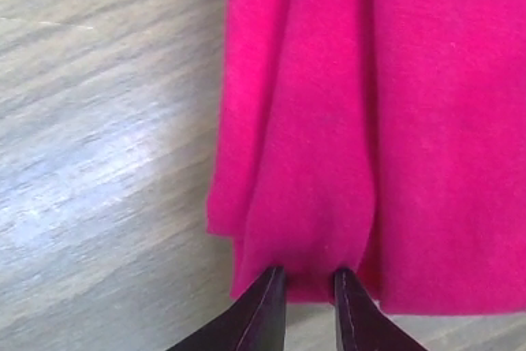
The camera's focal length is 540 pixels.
[request] what is distance of the cloth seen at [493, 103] to the camera
I need it in cm. Number only.
[reply] 13.7
[request] Is the cloth right of the gripper or left of it?
[reply] right
